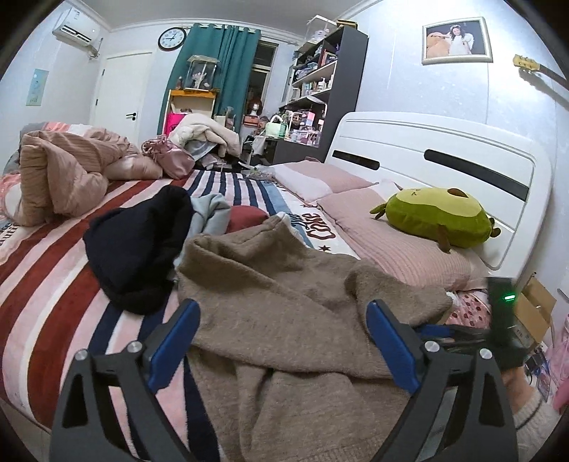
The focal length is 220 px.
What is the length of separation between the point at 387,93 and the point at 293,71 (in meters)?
1.714

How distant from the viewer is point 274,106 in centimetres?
272.0

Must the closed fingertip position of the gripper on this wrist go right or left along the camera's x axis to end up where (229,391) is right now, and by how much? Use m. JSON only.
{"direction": "left", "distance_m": 0.057}

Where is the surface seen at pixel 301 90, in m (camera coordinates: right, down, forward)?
(0.201, -1.733, 2.093)

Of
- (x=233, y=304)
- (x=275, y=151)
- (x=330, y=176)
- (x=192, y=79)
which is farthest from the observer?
(x=192, y=79)

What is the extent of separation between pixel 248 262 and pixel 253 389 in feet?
0.664

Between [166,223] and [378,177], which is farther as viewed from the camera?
[378,177]

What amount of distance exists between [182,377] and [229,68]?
3.211 metres

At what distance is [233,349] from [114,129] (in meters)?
3.498

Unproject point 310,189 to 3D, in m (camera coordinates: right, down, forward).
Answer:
(0.133, -0.244, 1.037)

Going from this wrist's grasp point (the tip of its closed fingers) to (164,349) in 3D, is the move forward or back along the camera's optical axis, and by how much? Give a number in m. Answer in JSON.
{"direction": "back", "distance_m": 0.061}

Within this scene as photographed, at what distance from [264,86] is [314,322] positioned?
326.2 centimetres

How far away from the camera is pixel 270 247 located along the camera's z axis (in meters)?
0.402

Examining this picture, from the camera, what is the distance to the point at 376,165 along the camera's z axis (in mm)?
1092

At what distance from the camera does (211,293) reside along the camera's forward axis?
0.283 metres

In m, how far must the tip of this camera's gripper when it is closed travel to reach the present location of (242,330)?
0.143

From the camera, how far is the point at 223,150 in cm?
180.9

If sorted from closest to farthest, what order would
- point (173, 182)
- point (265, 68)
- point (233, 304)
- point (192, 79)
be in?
point (233, 304)
point (173, 182)
point (192, 79)
point (265, 68)

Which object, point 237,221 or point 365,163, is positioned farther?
point 365,163

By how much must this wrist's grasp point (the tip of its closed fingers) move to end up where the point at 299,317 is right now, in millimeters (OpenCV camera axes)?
(23, 73, 162)

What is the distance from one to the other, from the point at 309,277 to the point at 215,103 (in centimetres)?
282.4

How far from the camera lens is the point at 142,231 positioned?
291 millimetres

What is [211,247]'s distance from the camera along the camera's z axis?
0.944 ft

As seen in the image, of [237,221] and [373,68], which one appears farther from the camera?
[373,68]

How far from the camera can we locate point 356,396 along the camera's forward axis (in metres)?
0.176

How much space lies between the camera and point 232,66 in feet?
7.118

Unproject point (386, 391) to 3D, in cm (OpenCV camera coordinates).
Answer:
(13.8, 20.4, 21.7)
